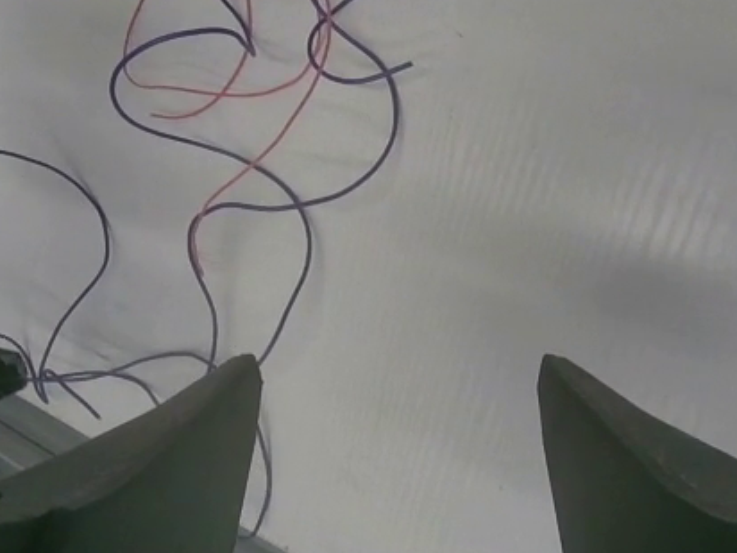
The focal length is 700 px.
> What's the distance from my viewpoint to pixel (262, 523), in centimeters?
~30.8 cm
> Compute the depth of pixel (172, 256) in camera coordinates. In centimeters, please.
~32.4 cm
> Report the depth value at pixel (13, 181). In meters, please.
~0.376 m
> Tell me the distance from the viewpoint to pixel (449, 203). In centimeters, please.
~25.5 cm
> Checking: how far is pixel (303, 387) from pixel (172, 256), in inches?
~3.5 in
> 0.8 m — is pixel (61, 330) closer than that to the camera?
Yes
